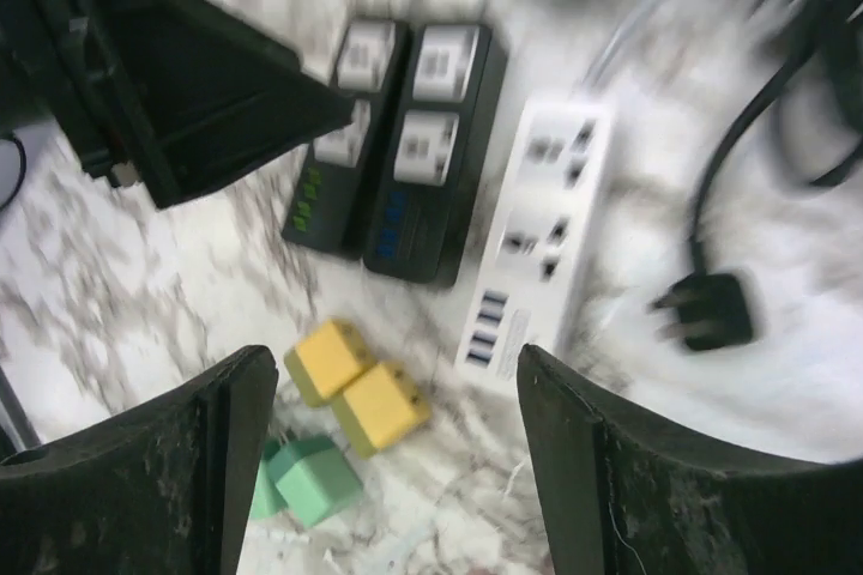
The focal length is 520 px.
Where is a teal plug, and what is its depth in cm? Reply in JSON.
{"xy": [318, 484], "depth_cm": 29.6}
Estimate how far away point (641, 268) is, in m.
0.270
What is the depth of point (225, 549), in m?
0.111
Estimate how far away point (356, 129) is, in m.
0.317
